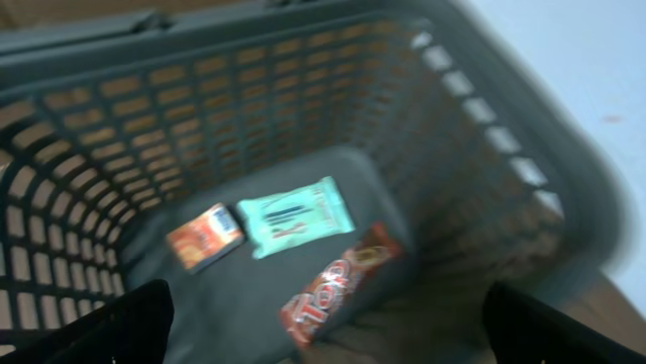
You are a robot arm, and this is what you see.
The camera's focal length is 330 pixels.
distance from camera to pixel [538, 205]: 0.28 meters
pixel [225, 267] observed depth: 0.41 meters
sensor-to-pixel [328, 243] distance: 0.44 meters
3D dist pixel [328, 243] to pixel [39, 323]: 0.30 meters
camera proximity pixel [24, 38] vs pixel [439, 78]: pixel [24, 38]
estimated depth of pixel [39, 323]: 0.24 meters
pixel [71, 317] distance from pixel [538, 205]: 0.40 meters
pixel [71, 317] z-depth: 0.27 meters
